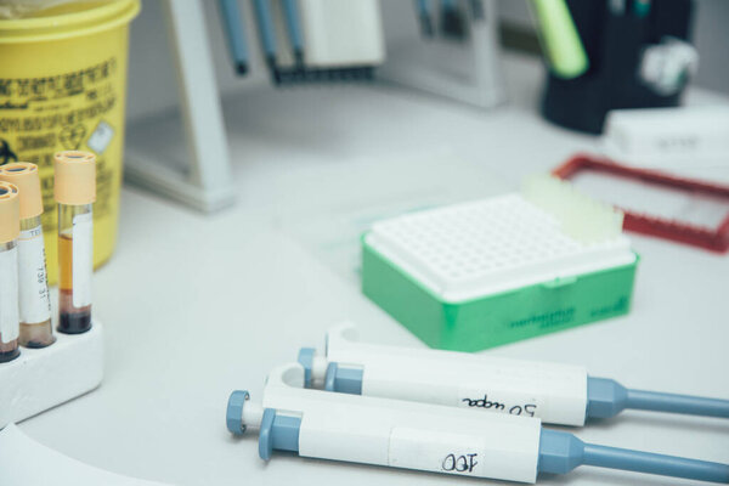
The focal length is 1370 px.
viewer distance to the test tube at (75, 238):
622 mm
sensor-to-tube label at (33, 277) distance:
607 mm
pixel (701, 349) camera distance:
690 mm
